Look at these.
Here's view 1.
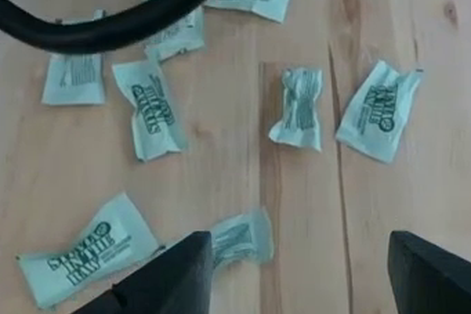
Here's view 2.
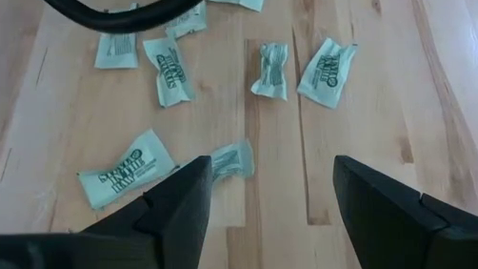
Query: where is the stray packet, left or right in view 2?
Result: left
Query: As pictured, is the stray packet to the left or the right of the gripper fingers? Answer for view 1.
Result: left
